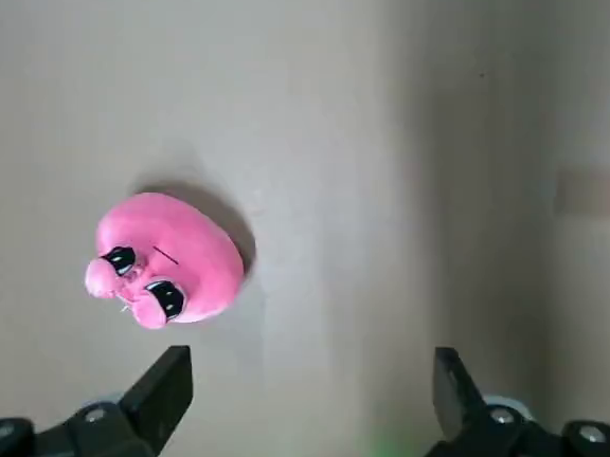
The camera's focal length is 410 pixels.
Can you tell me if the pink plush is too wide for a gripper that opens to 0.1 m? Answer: yes
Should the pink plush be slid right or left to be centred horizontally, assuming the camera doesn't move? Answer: right
